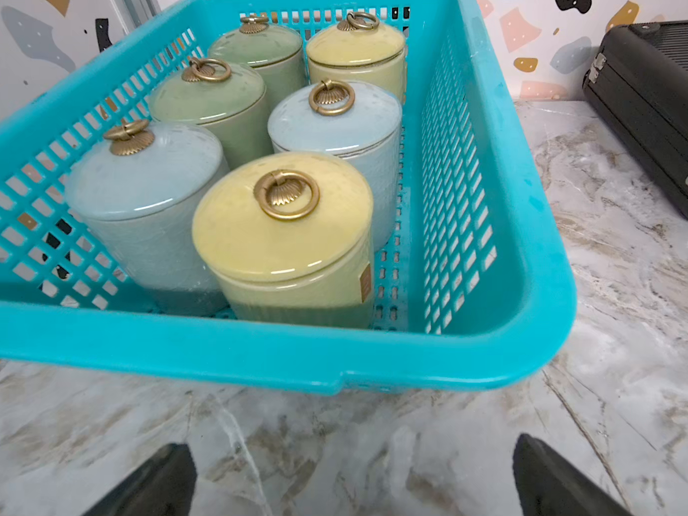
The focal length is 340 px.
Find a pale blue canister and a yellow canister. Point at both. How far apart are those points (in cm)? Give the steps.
Pale blue canister: pixel (138, 183), depth ≈ 16.1 cm
Yellow canister: pixel (281, 221), depth ≈ 13.4 cm
Gap in the image plane ≈ 7.7 cm
Depth gap = 16.1 - 13.4 = 2.7 cm
Total distance = sqrt(gap in the image plane^2 + depth gap^2) = sqrt(7.7^2 + 2.7^2) = 8.2 cm
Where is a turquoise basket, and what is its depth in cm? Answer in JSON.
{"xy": [2, 281], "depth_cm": 16.5}
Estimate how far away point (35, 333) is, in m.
0.10
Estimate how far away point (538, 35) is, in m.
0.36
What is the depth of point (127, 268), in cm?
18.4
